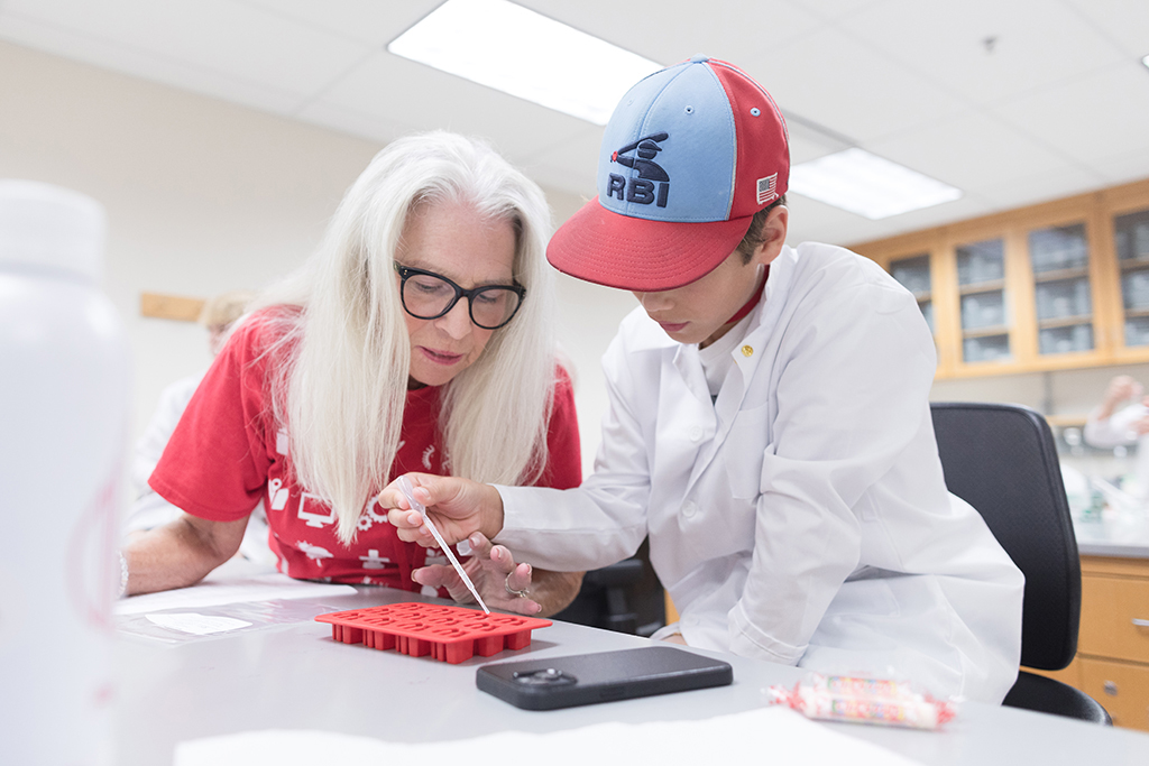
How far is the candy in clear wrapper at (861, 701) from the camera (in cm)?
47.5
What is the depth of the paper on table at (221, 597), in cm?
97.5
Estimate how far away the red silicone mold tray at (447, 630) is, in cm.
67.4
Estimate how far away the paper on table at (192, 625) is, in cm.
76.8
